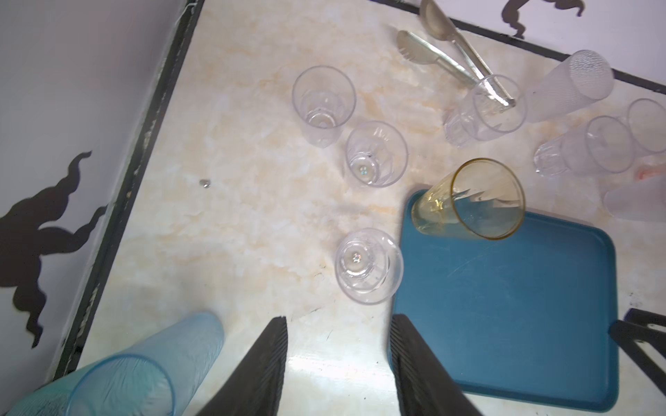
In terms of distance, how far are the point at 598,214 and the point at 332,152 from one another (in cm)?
48.1

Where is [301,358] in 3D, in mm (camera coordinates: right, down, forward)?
(-49, 213, 333)

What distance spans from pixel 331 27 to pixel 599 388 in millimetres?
705

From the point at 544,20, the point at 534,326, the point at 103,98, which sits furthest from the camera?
the point at 544,20

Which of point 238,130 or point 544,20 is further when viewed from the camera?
point 544,20

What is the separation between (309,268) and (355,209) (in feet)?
0.36

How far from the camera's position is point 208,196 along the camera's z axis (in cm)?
34.9

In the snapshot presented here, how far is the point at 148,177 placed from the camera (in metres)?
0.34

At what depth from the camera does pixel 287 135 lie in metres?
0.38

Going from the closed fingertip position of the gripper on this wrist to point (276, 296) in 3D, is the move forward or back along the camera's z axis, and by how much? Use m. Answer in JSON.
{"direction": "forward", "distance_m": 0.245}

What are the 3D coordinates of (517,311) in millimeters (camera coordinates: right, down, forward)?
(287, 165, 367)

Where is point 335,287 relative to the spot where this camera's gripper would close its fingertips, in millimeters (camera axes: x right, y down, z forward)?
(-1, 74, 255)

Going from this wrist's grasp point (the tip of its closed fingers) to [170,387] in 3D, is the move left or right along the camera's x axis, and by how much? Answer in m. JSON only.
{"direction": "left", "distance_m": 0.136}

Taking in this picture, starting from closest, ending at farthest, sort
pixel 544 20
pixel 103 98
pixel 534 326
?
pixel 103 98
pixel 534 326
pixel 544 20

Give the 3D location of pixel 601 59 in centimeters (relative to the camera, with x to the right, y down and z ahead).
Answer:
(39.7, -19.6, 34.7)

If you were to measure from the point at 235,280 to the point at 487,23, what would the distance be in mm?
646

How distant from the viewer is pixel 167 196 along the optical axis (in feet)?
1.12

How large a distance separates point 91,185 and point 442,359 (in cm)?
56.5

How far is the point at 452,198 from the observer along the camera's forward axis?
239mm

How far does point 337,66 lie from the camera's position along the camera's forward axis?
0.40m

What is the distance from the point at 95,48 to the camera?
0.998 feet

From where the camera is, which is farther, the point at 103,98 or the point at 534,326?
the point at 534,326

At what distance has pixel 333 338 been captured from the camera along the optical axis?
0.34m

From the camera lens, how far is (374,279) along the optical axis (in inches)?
13.96

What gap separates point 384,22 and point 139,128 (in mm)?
453

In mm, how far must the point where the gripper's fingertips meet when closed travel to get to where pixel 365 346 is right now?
294
